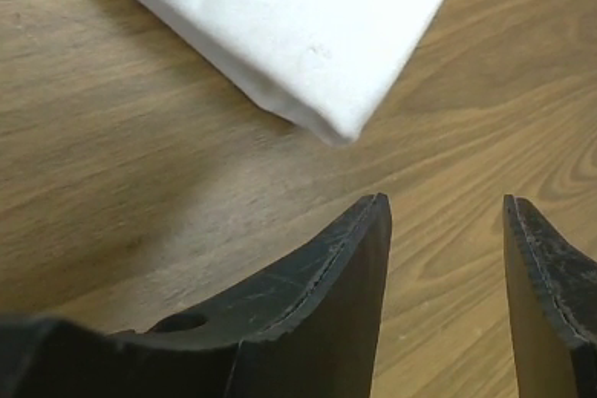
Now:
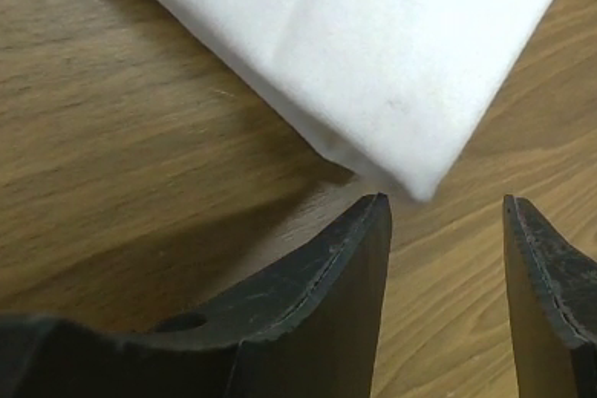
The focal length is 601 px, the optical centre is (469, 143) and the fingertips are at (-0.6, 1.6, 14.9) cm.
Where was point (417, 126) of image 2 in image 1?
[339, 69]
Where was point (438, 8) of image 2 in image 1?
out of view
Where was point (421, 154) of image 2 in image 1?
[345, 94]
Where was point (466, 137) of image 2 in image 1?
[389, 82]
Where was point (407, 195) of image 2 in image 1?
[333, 130]
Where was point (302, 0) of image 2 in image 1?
out of view
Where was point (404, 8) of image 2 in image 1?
out of view
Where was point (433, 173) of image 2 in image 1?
[358, 112]
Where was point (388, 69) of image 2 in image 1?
[309, 19]
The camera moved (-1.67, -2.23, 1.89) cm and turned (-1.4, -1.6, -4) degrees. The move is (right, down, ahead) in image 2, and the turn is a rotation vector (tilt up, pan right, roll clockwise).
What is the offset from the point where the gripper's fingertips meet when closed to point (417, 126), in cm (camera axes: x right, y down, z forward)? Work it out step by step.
Same point in image 1: (339, 69)
Lens distortion: small
With the camera's turn undone = (339, 69) rotated by (1.4, 1.6, 4) degrees = (362, 46)
Disparity in y = 46 - 126 = -80 px
Pixels from centre = 46 - 143 = -97 px
Depth = (focal length · move down - pixels from centre · move ahead) / disparity = (601 · (-2.23) - (-97) · 1.89) / (-80) = (-1340.23 - (-183.33)) / (-80) = -1156.9 / (-80) = 14.5 cm
Right of the camera = (x - centre x) · depth / focal length = (417 - 469) · 14.5 / 601 = -1.3 cm
Down from the camera = (y - centre y) · depth / focal length = (126 - 143) · 14.5 / 601 = -0.4 cm
From the fingertips = (right, down, depth) - fingertips = (-1.3, -0.4, 14.5) - (-0.6, 1.6, 14.9) = (-0.7, -2.0, -0.4) cm
Is that point where the fingertips would close? maybe
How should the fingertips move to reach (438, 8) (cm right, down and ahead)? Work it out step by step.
Same point in image 1: out of view, so can't triangulate
Depth ≈ 15.3 cm
Right of the camera = (x - centre x) · depth / focal length = (438 - 469) · 15.3 / 601 = -0.8 cm
Down from the camera = (y - centre y) · depth / focal length = (8 - 143) · 15.3 / 601 = -3.4 cm
From the fingertips = (right, down, depth) - fingertips = (-0.8, -3.4, 15.3) - (-0.6, 1.6, 14.9) = (-0.2, -5.0, 0.4) cm
Is that point where the fingertips would close? no
